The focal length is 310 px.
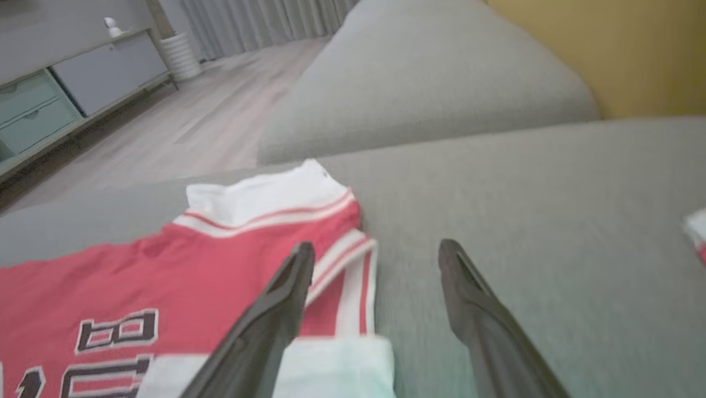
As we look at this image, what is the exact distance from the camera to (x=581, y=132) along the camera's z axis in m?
0.292

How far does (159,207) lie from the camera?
0.344 m

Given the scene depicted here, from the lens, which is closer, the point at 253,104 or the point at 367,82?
the point at 367,82

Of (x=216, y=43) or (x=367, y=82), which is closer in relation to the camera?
(x=367, y=82)

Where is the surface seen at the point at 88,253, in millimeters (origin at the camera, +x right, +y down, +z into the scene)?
(-226, 47, 270)

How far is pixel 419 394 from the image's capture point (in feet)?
0.428

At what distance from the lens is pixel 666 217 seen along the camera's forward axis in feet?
0.576

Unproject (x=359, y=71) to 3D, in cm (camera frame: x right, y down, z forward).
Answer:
(1.4, -24.1, 61.3)

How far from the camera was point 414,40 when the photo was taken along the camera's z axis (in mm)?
697

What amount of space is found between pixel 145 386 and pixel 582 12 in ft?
2.424

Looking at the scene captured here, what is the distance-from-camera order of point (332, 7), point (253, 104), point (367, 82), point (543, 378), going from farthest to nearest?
point (332, 7) > point (253, 104) > point (367, 82) > point (543, 378)

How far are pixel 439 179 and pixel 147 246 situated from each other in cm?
24.2

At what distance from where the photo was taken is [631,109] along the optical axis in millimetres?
414

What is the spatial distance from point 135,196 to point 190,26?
3927mm

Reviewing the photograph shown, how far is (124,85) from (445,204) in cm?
276.7

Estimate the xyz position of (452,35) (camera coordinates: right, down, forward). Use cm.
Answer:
(21.0, -34.2, 67.1)

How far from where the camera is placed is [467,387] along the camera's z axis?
12.8cm

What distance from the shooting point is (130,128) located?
7.122 feet

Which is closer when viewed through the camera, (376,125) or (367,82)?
(376,125)

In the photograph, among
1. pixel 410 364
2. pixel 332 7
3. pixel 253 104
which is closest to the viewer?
pixel 410 364

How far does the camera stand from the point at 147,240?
0.257m

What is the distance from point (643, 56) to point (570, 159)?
28.2 centimetres

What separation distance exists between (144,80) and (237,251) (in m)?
2.842
